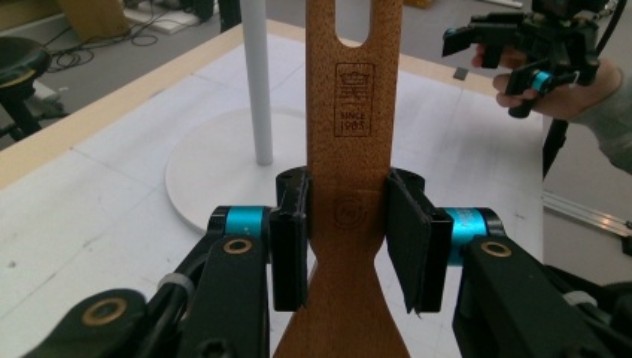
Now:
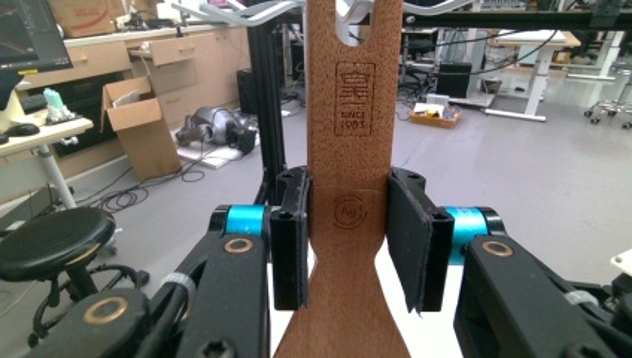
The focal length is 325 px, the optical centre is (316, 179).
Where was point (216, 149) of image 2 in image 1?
[169, 13]
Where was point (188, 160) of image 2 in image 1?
[137, 23]
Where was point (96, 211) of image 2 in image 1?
[24, 40]
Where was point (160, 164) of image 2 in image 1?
[104, 25]
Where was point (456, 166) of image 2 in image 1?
[425, 45]
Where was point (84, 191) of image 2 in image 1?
hidden
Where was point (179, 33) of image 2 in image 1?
out of view
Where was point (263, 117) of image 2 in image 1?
out of view
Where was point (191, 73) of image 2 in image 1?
out of view
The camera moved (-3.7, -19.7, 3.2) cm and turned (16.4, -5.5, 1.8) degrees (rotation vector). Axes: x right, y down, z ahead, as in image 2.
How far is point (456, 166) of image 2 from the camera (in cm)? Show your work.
Same point in image 1: (425, 45)
Lens distortion: small
With the camera's turn undone = (425, 45) rotated by (-16.4, 5.5, -1.8) degrees = (449, 138)
Disparity in y = 138 - 166 = -28 px
Pixels from centre = 138 - 179 = -41 px
Depth = (focal length * move down - pixels from centre * move ahead) / disparity = (325 * (-19.7) - (-41) * 3.2) / (-28) = (-6402.5 - (-131.2)) / (-28) = -6271.3 / (-28) = 224.0 cm
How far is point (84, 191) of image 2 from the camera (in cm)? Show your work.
Same point in image 1: hidden, so can't triangulate
Depth ≈ 204.9 cm
